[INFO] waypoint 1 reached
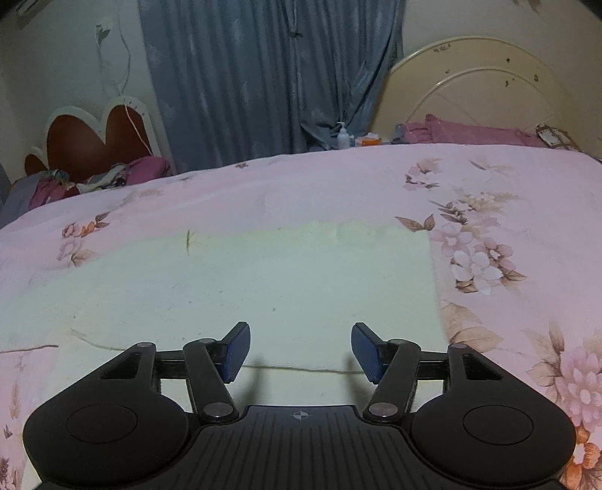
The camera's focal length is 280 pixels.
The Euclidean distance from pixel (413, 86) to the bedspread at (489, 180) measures 1142 mm.
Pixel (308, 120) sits 1313 mm from the camera.
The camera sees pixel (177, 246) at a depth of 339 mm.
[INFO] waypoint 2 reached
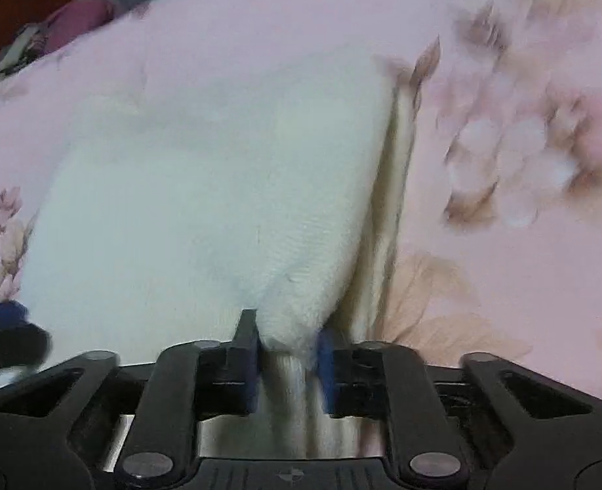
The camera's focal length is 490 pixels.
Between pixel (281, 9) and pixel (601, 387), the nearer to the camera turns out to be pixel (601, 387).
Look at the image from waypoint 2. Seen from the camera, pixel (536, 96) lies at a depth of 211 mm.
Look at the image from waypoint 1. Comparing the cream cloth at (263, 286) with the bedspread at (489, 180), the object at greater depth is the bedspread.
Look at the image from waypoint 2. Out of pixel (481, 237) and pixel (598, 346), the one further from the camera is pixel (481, 237).
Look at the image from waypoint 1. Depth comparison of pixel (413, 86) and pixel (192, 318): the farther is pixel (413, 86).
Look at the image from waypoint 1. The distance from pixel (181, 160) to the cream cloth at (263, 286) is 1433 mm.
